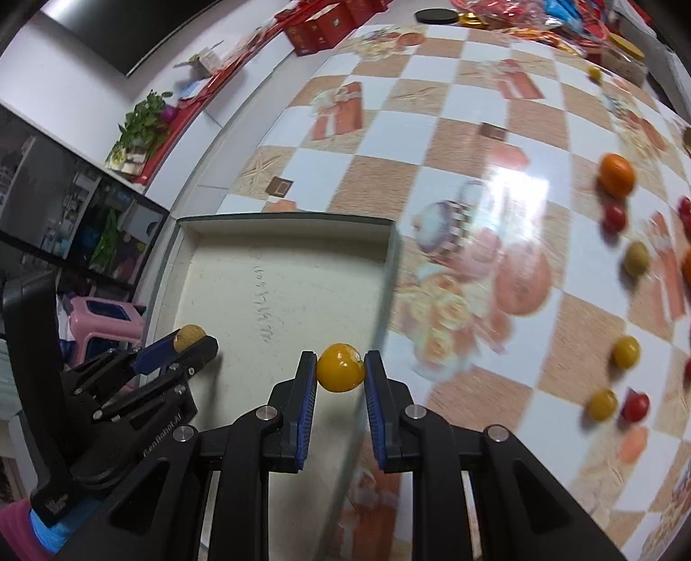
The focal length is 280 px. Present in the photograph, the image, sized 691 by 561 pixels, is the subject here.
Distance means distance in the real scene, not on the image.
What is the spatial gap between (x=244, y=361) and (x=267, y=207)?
0.138 meters

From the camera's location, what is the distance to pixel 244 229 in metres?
0.225

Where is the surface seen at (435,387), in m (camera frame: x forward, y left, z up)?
(0.153, -0.055, -0.065)

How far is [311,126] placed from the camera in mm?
260

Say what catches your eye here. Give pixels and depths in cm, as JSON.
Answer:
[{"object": "brown fruit", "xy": [188, 335], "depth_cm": 17.8}, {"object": "checkered table", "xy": [435, 119], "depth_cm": 21.6}, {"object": "smooth yellow tomato", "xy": [340, 366], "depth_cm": 10.6}]

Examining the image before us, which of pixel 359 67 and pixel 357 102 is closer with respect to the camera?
pixel 357 102

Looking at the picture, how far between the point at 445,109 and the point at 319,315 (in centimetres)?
22.2

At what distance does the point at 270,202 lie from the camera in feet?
0.795

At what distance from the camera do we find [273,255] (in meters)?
0.215

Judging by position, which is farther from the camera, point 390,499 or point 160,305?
point 160,305

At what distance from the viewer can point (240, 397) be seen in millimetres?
187

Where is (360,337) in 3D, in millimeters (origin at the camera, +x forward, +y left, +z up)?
(176, -10, -36)

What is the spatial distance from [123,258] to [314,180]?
4.589 feet

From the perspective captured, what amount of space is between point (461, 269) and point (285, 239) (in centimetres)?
13.5

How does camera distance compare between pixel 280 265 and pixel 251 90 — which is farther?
pixel 251 90

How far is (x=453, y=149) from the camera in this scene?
0.654 feet

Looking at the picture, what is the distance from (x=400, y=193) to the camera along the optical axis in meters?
0.203

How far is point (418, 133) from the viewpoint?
21.6cm
